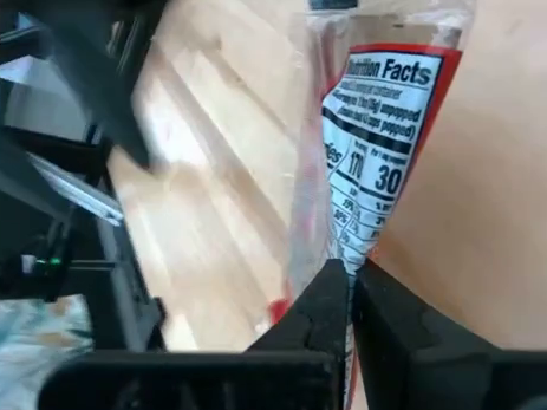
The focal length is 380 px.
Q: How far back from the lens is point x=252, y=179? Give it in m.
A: ~0.281 meters
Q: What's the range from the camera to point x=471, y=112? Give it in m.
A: ~0.161 meters
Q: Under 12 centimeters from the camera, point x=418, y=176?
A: Nope
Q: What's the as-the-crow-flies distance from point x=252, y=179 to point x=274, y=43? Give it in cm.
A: ~10.0 centimeters
